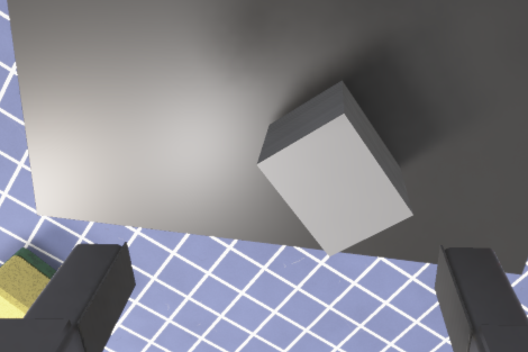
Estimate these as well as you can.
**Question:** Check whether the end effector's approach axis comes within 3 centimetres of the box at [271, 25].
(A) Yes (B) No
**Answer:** (B) No

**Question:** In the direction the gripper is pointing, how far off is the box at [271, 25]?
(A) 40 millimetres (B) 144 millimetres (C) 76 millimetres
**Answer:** (C) 76 millimetres

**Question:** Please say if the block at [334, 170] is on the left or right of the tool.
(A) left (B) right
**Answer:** (B) right

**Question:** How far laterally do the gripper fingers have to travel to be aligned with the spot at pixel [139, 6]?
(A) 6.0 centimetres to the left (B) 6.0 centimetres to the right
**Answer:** (A) 6.0 centimetres to the left

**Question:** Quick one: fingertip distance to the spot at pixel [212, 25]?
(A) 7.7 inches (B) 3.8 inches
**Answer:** (B) 3.8 inches

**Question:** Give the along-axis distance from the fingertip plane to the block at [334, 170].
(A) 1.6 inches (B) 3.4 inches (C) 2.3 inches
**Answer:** (A) 1.6 inches

